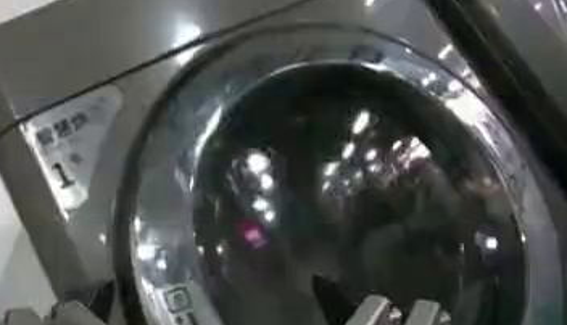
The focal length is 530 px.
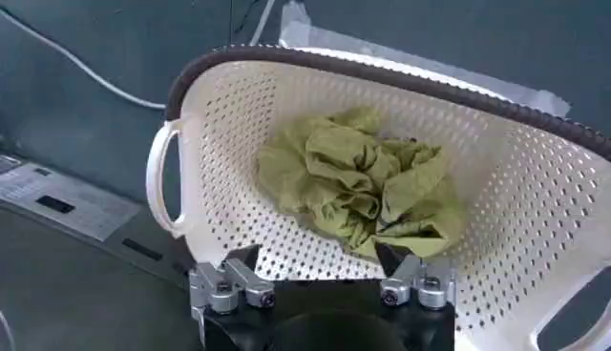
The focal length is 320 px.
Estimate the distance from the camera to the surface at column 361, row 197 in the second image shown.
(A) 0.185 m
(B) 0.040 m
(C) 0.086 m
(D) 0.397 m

D

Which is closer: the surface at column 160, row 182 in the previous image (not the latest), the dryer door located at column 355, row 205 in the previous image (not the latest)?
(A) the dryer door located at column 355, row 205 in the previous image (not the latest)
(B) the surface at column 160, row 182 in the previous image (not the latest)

B

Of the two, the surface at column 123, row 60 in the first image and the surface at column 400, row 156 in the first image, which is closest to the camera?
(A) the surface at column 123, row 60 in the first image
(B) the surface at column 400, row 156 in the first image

A

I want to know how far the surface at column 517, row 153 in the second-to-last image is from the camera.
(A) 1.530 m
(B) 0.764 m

B

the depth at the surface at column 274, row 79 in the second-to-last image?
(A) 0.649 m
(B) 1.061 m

A

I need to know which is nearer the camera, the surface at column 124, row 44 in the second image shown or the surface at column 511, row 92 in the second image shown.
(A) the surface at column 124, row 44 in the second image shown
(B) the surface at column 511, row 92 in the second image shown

B

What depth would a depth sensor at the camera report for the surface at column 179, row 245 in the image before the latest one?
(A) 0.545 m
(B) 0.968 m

A

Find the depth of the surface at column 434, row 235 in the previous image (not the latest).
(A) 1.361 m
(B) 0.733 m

B

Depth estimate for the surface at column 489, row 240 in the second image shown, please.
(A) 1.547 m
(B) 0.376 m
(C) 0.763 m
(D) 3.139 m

B

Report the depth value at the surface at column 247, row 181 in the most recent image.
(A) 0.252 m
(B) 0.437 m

B

